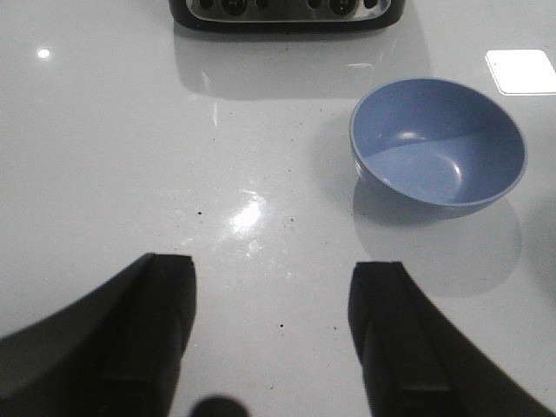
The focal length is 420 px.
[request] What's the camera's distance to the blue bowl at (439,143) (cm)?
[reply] 39.4 centimeters.
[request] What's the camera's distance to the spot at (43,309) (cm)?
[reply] 31.4 centimeters.
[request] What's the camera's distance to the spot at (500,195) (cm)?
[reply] 30.0 centimeters.
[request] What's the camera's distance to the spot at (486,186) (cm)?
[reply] 34.2 centimeters.
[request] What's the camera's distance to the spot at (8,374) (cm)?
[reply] 6.5 centimeters.
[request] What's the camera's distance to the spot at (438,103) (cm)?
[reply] 38.5 centimeters.
